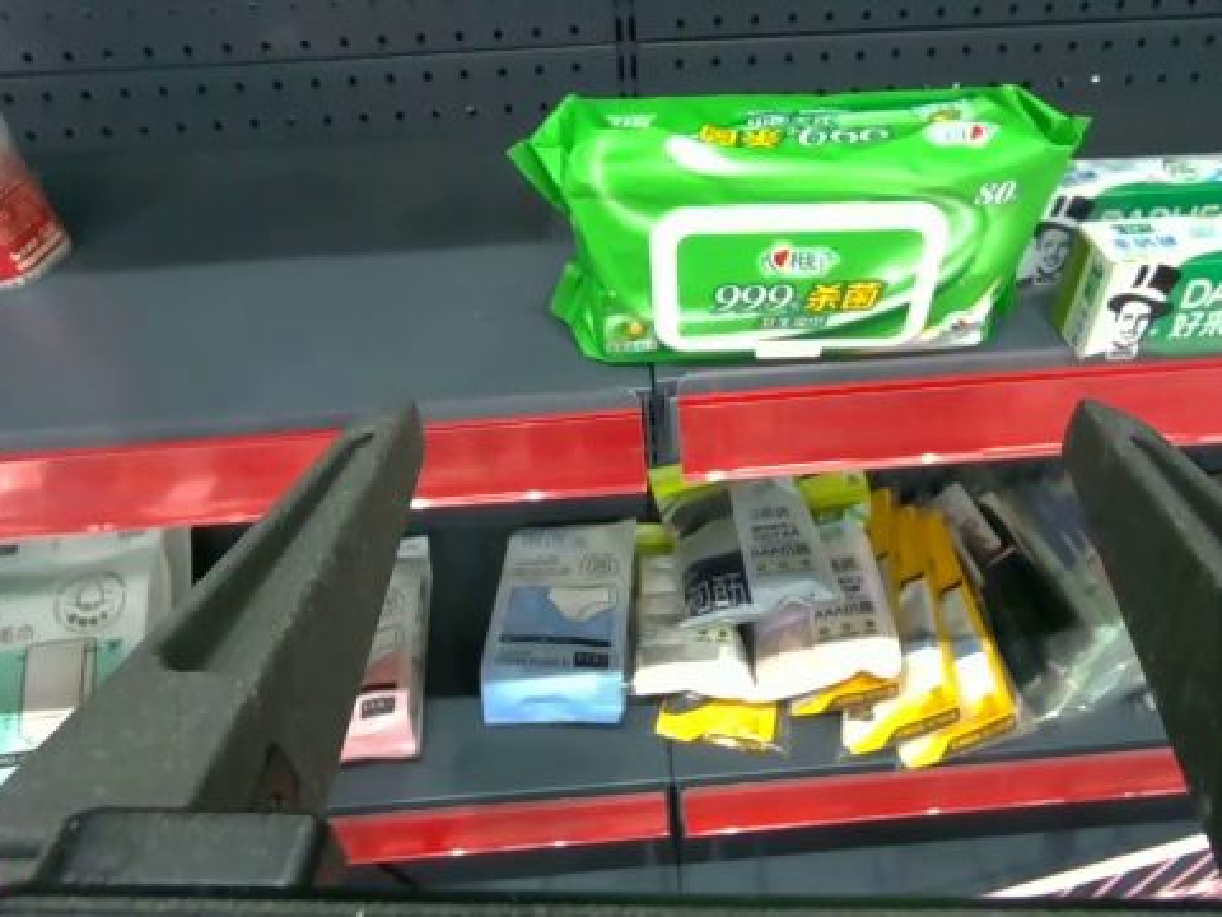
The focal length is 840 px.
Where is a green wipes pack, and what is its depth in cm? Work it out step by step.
Pixel: (785, 217)
Endpoints: (573, 230), (1036, 219)
Apparent size = √((1036 - 573)² + (230 - 219)²) = 463 px
True size ≈ 15.4 cm
Distance from the camera = focal length × true size / apparent size = 840 × 15.4 / 463 = 27.9 cm
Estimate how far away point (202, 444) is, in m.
0.33
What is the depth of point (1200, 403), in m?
0.31
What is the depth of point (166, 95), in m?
0.52
